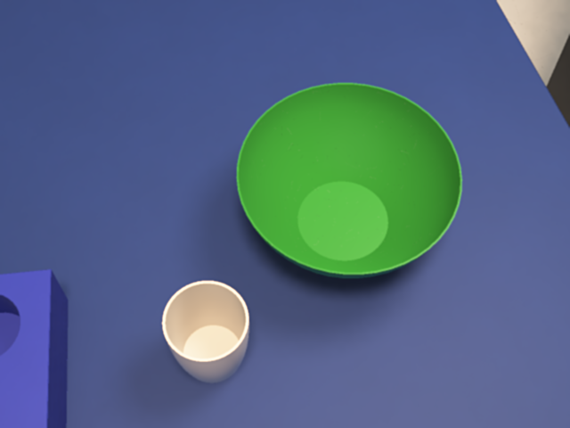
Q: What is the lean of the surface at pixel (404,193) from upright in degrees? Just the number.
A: 40
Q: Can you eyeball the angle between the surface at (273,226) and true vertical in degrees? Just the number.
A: 36
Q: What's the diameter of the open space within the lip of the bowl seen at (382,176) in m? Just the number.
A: 0.153
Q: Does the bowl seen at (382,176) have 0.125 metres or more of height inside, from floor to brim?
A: No
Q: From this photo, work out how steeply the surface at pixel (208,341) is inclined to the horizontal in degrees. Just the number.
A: 0
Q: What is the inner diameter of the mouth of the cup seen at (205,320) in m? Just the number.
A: 0.052
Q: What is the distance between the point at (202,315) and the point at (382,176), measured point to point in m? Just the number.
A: 0.177
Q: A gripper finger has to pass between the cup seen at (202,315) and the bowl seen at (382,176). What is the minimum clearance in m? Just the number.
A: 0.038
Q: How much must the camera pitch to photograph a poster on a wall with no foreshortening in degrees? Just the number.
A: 61
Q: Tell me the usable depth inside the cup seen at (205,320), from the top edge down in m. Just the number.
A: 0.059
